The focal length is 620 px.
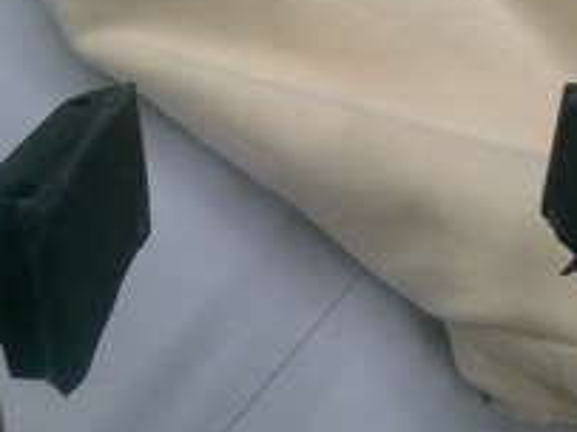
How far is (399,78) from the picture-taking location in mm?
185

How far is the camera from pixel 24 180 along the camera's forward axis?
0.259 feet

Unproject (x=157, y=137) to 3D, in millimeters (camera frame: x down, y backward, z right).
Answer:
(-23, -180, -38)

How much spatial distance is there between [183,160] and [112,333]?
5.2cm

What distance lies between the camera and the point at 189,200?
17.3cm

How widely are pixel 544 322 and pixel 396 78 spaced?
8.2 cm

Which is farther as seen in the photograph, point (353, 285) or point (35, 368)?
point (353, 285)

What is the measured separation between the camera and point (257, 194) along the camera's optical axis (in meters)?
0.176

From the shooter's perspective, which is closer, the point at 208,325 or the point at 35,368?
the point at 35,368

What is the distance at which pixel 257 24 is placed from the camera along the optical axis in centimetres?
18.1

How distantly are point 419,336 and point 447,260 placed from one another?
0.075 feet

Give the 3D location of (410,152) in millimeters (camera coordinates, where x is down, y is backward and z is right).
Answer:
(-17, -159, 32)

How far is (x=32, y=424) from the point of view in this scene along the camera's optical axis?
0.144 metres

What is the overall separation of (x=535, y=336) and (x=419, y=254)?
0.035 m

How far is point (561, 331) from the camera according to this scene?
5.84 inches

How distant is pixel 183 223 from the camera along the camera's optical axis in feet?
0.556

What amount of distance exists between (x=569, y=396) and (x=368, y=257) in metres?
0.061

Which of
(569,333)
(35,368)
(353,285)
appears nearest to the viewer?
(35,368)

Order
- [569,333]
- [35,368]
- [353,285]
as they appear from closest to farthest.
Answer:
[35,368] → [569,333] → [353,285]

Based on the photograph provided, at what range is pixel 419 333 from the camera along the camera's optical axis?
16.5 centimetres

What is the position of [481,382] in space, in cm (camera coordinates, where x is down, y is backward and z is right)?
(4.3, -15.9, 5.0)
